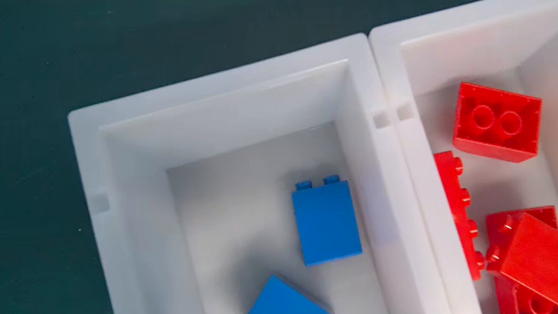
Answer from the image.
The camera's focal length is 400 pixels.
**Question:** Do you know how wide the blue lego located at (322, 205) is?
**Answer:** 31 mm

